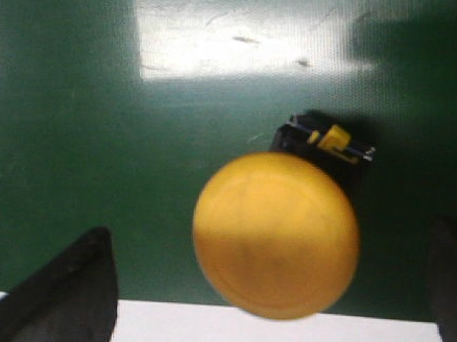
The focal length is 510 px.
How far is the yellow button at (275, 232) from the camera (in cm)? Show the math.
Actual size: about 3.8 cm
Edge pixels: (275, 153), (275, 318)
Size in the image = 318 - 153 = 165 px
Distance = focal length * actual size / size in the image = 510 * 3.8 / 165 = 11.7 cm
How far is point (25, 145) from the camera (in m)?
0.213
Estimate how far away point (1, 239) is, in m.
0.223
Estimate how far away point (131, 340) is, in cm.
29.9
